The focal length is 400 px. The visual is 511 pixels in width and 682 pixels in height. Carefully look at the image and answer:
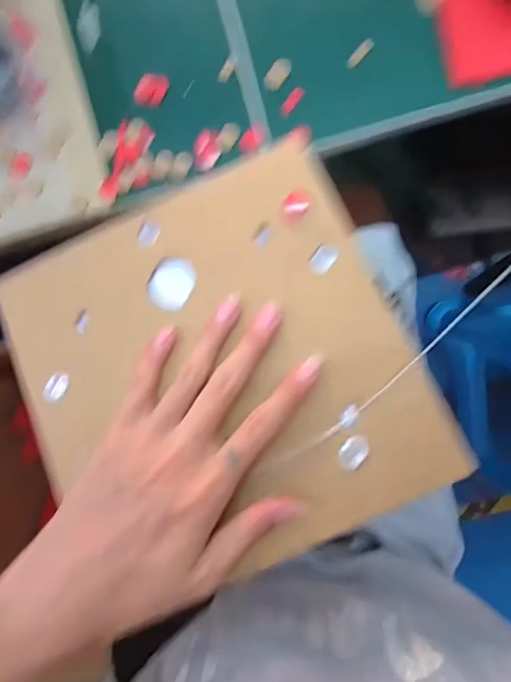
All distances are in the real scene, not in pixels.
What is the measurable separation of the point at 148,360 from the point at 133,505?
7.4cm

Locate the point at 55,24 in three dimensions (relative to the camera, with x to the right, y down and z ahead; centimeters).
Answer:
(-14.8, -23.6, 28.4)

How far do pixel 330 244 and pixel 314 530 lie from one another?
15.8 cm

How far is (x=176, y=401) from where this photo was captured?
0.220 meters

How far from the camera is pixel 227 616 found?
10.85 inches

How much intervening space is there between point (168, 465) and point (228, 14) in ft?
0.998

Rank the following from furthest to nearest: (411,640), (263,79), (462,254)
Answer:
(462,254) → (263,79) → (411,640)

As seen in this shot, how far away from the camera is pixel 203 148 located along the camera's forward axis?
28.0cm

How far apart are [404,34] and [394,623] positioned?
0.410 meters

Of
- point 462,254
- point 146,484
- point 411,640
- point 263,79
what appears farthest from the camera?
point 462,254

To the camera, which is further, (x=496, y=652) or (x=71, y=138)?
(x=71, y=138)

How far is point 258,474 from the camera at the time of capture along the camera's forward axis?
22.5cm

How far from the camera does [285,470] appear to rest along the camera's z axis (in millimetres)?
227

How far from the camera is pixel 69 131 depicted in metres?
0.290

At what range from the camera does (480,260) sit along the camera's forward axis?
975 millimetres

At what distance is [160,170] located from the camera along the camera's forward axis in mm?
285

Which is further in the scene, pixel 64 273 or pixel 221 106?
pixel 221 106

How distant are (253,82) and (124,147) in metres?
0.105

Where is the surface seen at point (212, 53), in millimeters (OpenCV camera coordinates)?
(-31, -209, 277)

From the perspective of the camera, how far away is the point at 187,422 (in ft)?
0.701

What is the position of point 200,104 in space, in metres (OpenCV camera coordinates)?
(-0.039, -0.171, 0.279)

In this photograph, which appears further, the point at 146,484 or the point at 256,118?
the point at 256,118
